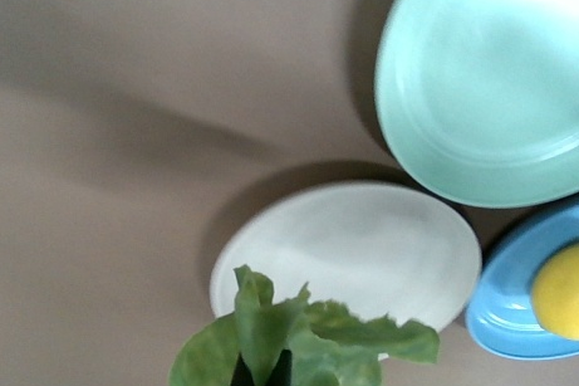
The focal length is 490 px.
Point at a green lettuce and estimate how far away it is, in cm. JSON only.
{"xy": [298, 340], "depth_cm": 15.7}
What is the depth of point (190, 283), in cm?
37.1
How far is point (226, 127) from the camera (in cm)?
29.0
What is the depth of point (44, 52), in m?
0.252
